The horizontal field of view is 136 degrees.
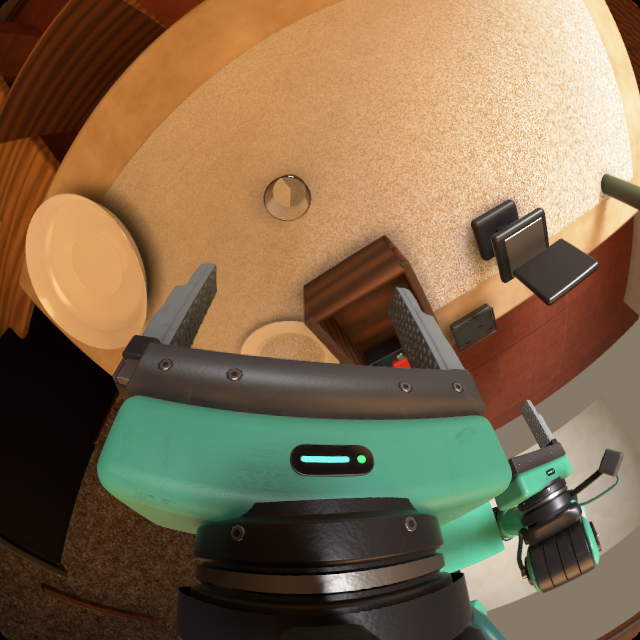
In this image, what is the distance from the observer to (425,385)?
0.261 feet

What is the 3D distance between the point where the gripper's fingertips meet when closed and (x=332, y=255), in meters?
0.390

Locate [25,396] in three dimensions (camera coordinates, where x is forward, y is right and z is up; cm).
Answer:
(63.9, -130.7, -34.0)

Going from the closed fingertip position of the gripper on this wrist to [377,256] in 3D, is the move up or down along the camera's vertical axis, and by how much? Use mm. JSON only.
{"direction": "up", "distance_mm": 96}

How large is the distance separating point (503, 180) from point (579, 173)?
306 millimetres

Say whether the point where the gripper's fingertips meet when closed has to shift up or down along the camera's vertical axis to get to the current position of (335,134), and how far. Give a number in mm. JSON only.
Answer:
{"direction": "up", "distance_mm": 305}

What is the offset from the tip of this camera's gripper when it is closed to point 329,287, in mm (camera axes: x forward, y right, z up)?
(337, 26, 41)

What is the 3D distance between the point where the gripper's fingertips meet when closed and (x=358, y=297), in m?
0.287

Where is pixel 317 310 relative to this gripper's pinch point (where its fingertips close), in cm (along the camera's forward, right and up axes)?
(30.6, 0.4, -0.3)

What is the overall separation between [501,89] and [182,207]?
2.299 ft

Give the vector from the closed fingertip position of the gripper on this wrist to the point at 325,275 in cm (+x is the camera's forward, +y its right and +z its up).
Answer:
(38.2, 1.9, 7.1)

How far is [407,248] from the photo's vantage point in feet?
1.751

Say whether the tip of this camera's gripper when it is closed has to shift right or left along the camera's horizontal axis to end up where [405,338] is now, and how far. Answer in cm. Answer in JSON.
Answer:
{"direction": "right", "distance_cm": 5.6}

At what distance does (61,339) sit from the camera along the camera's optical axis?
939 mm

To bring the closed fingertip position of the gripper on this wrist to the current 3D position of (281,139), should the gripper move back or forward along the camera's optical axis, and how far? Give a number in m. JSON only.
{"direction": "forward", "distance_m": 0.231}

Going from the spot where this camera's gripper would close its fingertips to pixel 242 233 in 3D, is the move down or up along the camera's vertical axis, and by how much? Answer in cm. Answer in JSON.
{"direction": "up", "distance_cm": 14.9}

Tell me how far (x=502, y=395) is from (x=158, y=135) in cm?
341.2

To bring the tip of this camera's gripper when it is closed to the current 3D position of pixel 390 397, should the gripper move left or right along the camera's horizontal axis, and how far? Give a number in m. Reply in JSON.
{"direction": "right", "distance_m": 0.029}

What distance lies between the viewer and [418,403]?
0.073 meters

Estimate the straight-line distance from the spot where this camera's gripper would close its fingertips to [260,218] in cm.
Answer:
37.5
